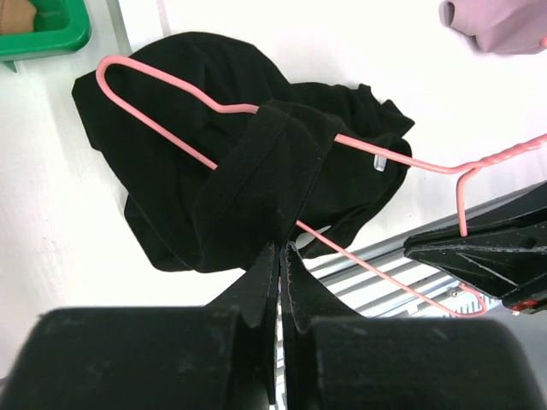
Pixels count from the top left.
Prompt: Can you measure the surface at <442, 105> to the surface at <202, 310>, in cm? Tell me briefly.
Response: The surface at <442, 105> and the surface at <202, 310> sit about 45.5 centimeters from each other.

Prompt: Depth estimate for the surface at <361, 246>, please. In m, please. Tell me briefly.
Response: Along the camera's viewing axis, the surface at <361, 246> is 0.394 meters out.

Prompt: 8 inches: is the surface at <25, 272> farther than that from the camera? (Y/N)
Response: Y

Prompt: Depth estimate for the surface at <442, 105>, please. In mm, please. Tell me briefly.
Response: The surface at <442, 105> lies at roughly 413 millimeters from the camera.

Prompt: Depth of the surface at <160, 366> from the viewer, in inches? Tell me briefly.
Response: The depth of the surface at <160, 366> is 1.2 inches.

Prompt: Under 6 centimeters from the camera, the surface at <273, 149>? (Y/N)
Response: N

